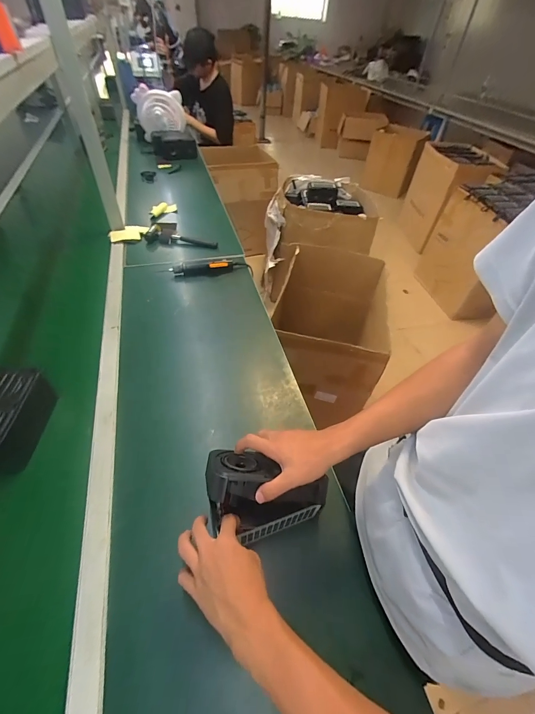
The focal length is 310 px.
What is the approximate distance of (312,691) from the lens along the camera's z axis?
0.868 feet

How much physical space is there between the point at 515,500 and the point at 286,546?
17.15 inches

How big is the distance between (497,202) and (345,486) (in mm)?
2037

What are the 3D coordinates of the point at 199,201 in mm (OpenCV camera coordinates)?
(-394, -894, 1776)

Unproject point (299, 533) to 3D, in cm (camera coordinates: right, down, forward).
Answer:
(6.0, 33.6, 58.6)

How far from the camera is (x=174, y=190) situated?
66.00 inches

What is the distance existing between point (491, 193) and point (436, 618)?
7.587ft

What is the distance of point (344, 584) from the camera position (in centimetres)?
52.0

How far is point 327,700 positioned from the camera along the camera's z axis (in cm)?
25.9

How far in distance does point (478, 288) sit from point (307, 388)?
148.1 cm

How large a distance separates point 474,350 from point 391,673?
0.45 m

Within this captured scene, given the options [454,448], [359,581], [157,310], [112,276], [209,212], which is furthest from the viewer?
[209,212]

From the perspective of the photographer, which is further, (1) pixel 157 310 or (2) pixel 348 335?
(2) pixel 348 335

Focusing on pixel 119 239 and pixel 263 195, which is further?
pixel 263 195

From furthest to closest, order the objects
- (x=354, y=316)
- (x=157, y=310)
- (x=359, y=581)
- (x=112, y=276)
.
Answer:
(x=354, y=316)
(x=112, y=276)
(x=157, y=310)
(x=359, y=581)

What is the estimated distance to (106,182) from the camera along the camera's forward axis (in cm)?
108.3

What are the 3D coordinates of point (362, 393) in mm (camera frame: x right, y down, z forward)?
(340, 131, 1107)

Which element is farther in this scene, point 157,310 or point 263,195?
point 263,195

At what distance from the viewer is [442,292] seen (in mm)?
2092

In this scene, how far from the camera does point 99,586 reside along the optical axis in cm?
46.7

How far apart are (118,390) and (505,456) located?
0.71 m

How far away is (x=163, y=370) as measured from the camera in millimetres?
770

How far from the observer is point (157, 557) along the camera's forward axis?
553 millimetres
